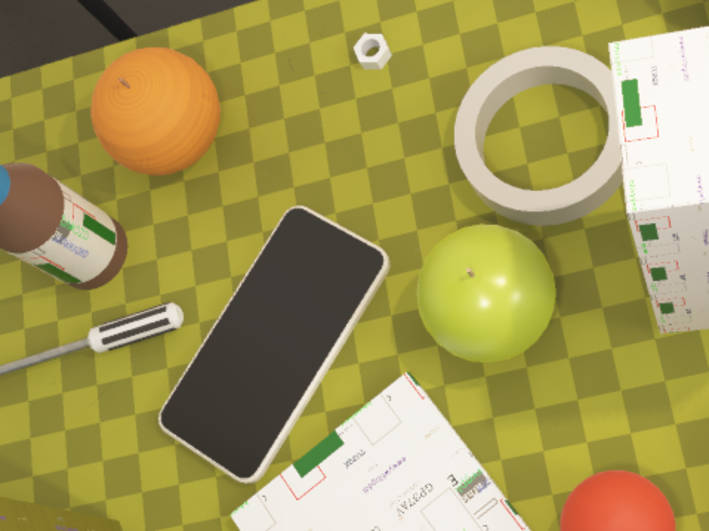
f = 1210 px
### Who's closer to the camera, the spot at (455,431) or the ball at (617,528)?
The closer one is the ball at (617,528).

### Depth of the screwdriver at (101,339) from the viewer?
Around 73.4 cm.

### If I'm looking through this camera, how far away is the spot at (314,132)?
Maybe 75.0 cm.

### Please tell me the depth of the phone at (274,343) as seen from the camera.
The phone at (274,343) sits about 70.7 cm away.

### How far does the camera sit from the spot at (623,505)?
Looks like 57.6 cm.

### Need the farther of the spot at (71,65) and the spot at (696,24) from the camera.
That's the spot at (71,65).

